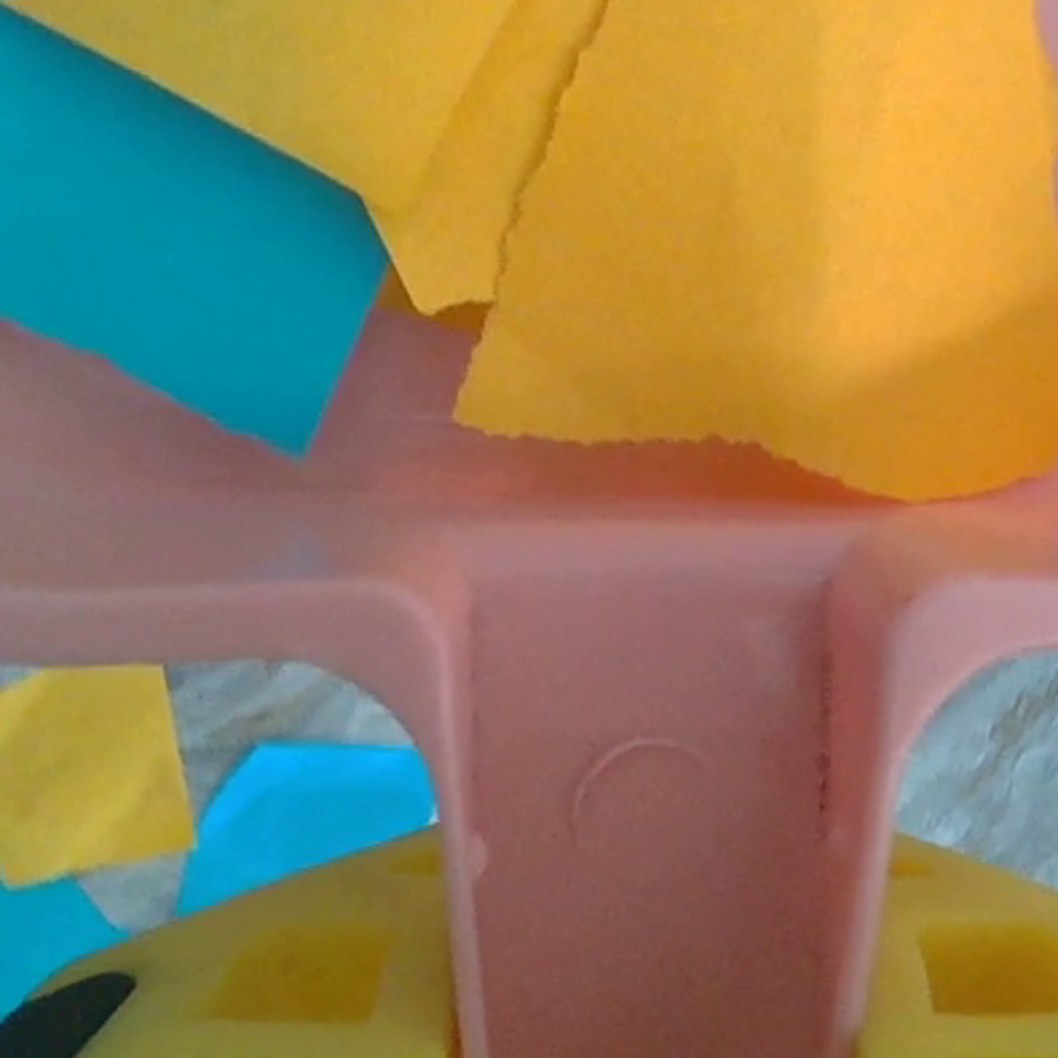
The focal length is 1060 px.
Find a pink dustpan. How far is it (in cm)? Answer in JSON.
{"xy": [665, 665], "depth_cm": 6.2}
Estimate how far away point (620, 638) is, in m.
0.061
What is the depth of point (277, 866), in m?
0.280
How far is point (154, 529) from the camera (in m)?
0.068
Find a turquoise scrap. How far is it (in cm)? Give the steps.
Location: (22, 183)
Opposite edges: (51, 339), (161, 89)
Apparent span = √((161 - 51)² + (339 - 89)²) = 273 px
Actual span ≈ 2.2 cm
Depth = focal length · actual span / apparent span = 1060 · 2.2 / 273 = 8.5 cm
